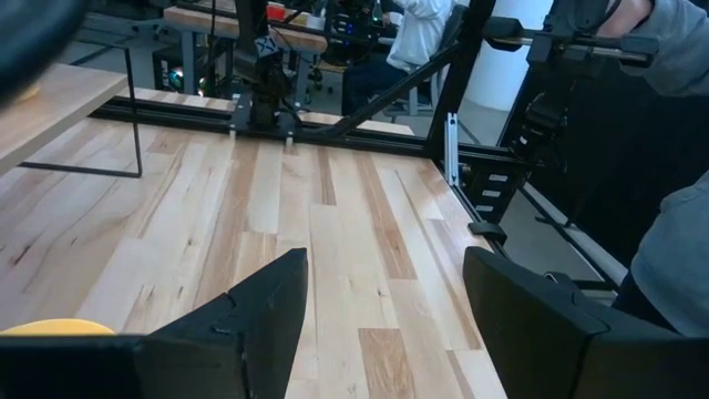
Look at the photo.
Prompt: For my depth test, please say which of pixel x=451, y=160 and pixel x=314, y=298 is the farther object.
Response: pixel x=451, y=160

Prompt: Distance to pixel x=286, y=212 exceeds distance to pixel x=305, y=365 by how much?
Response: 18.9 cm

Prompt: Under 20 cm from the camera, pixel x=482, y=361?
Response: no

